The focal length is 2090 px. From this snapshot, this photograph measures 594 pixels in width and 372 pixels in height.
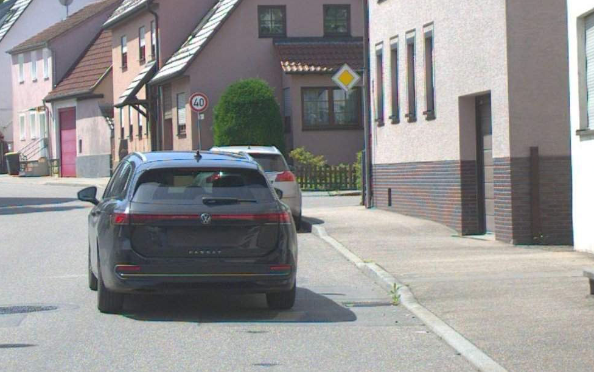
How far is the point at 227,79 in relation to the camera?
65.3 m

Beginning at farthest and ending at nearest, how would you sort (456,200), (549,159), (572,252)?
(456,200) → (549,159) → (572,252)

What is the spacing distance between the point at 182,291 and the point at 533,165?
479 inches

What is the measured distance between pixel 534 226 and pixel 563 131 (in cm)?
137

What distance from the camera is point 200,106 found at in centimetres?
6742

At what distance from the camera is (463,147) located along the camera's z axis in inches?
1344

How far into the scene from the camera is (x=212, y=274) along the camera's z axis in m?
17.7

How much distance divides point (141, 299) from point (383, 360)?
3994mm

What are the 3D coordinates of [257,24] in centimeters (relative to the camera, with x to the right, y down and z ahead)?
(-124, -502, 6553)

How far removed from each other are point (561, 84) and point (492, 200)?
392 centimetres

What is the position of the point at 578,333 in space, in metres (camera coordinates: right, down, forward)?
(2.12, 1.11, 15.87)

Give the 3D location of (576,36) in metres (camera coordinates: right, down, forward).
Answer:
(3.88, -2.07, 29.18)

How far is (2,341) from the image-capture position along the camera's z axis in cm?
1644

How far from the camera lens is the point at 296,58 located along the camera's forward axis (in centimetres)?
6573

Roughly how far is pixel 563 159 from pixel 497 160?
3.57 m

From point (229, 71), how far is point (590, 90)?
3651 centimetres

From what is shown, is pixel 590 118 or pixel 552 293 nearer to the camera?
pixel 552 293

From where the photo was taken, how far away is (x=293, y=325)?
17692 mm

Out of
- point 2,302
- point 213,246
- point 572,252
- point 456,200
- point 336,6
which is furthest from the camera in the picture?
point 336,6

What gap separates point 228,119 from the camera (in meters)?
65.1

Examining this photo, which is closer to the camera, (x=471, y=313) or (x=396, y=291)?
(x=471, y=313)

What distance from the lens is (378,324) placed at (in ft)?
58.4

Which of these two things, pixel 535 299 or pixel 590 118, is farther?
pixel 590 118
